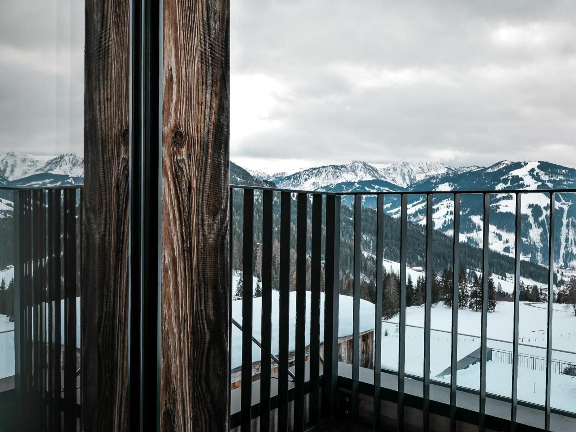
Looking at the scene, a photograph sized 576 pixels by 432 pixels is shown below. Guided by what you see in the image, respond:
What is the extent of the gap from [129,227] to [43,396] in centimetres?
36

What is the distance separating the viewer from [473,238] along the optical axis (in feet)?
6.93

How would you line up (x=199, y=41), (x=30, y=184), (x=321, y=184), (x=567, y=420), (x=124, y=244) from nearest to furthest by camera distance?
1. (x=30, y=184)
2. (x=124, y=244)
3. (x=199, y=41)
4. (x=567, y=420)
5. (x=321, y=184)

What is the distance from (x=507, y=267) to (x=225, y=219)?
162 cm

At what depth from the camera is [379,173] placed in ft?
11.6

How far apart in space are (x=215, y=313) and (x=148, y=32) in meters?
0.73

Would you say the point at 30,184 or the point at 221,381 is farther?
the point at 221,381

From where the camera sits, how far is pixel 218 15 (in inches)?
40.6

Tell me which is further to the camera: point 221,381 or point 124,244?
point 221,381

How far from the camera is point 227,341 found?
107 cm

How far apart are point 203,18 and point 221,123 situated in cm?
27

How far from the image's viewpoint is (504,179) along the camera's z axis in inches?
113

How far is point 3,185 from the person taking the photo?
1.71 ft

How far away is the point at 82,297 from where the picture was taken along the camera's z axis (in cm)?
72

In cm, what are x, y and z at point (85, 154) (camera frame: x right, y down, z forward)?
(-39, -12, 75)

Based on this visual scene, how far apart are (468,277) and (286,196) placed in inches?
42.7

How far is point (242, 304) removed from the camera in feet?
5.31

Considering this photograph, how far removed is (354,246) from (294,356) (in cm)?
74

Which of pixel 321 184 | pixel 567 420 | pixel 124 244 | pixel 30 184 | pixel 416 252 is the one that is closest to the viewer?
pixel 30 184

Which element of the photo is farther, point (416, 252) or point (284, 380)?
point (416, 252)

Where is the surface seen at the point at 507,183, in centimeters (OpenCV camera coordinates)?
(163, -24, 282)

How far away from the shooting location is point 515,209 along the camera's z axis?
5.60 feet

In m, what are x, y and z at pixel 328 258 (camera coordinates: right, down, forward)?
(0.22, 0.23, 2.07)
